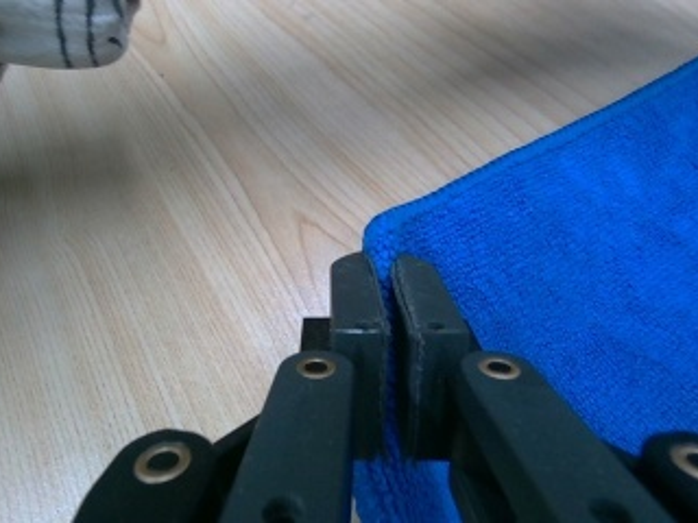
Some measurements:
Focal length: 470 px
> what depth is point (683, 338) at
Give it in inches.
5.2
> How far into the scene is point (358, 216), counting from the camera (inches)?
6.9
> Could you estimate how far point (164, 410) is from the camera (inches)?
5.4
> Estimate the camera's range to point (572, 114). Give it in inches.
7.8
> What is the depth value of point (629, 127) (inches)?
7.2
